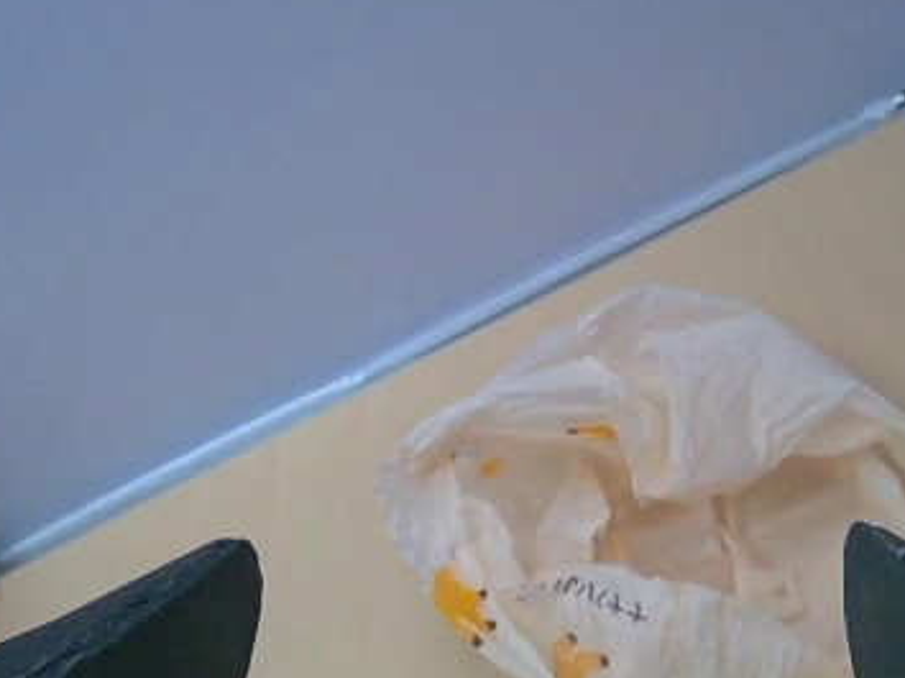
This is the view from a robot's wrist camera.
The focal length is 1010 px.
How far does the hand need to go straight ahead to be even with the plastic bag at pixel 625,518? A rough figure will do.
10 inches
